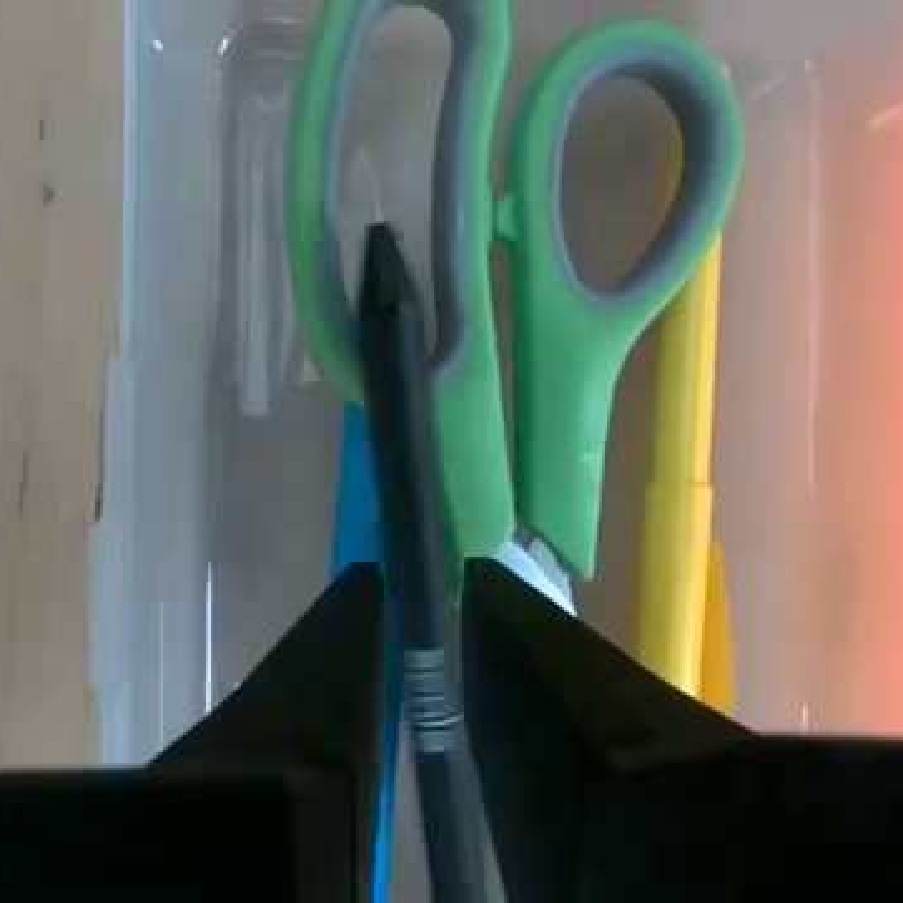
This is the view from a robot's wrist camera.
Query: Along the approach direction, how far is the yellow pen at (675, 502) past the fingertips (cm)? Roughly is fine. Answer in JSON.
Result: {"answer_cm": 3}
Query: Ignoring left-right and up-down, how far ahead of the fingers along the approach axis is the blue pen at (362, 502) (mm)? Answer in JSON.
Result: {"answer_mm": 18}
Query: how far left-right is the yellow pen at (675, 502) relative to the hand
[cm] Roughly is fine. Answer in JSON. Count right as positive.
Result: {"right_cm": 5}
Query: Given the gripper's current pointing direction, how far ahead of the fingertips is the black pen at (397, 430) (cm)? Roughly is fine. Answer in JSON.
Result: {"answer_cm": 1}
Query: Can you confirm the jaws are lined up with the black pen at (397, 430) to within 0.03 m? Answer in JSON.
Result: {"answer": true}
